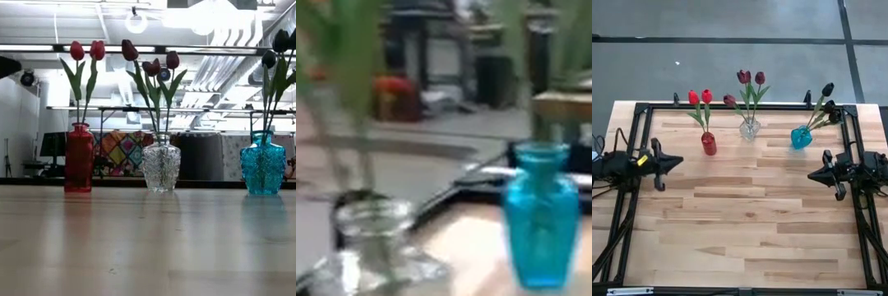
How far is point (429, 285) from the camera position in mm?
395

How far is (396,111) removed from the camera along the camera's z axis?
18.654 ft

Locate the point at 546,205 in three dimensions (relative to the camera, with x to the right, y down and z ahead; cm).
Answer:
(9.0, 5.0, 55.3)

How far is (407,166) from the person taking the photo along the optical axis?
4.31 meters

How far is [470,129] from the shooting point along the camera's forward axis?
17.148ft

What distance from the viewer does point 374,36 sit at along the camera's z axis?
0.34m

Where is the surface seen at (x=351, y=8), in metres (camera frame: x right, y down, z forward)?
(-0.041, -0.065, 0.325)

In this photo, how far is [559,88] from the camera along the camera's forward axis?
0.58 meters

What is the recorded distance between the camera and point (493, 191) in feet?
2.71

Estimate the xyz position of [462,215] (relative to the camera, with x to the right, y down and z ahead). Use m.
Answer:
(0.025, 0.082, 0.785)

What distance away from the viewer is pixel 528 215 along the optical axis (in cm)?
55.6

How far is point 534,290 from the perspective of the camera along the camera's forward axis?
566 mm
